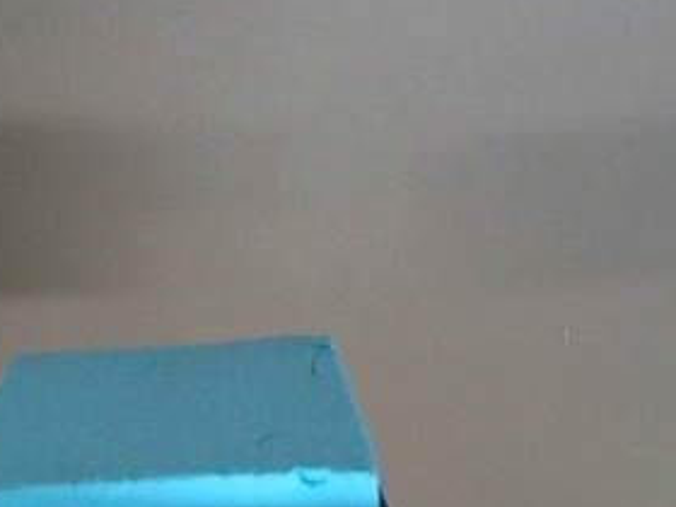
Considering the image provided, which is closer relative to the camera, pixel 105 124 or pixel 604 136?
pixel 105 124

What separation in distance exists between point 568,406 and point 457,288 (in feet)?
0.277

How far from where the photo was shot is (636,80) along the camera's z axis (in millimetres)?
368

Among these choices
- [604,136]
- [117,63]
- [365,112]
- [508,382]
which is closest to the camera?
[117,63]

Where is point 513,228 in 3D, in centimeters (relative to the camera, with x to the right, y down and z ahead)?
(7.0, -1.1, 38.8)

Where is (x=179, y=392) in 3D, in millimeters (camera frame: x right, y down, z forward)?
(-25, 21, 145)

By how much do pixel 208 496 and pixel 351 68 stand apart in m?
0.248

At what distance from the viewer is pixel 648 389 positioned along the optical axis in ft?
1.438

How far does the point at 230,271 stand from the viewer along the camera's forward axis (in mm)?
373

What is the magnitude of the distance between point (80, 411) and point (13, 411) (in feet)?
0.038

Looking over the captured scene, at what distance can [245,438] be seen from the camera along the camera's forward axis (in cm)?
12.8

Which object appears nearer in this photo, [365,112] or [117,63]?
[117,63]

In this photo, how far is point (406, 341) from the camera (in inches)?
15.89

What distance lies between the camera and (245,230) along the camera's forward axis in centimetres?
36.6

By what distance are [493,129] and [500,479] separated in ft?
0.564

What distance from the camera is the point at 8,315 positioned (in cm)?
36.3

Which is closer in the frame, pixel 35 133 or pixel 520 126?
pixel 35 133

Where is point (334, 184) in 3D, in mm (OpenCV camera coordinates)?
(-2, -27, 364)

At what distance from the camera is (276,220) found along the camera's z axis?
367 millimetres

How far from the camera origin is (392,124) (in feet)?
1.171

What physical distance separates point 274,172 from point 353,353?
90 millimetres

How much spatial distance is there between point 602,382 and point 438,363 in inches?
3.03

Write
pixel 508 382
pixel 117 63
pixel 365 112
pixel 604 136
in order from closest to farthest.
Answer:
pixel 117 63, pixel 365 112, pixel 604 136, pixel 508 382
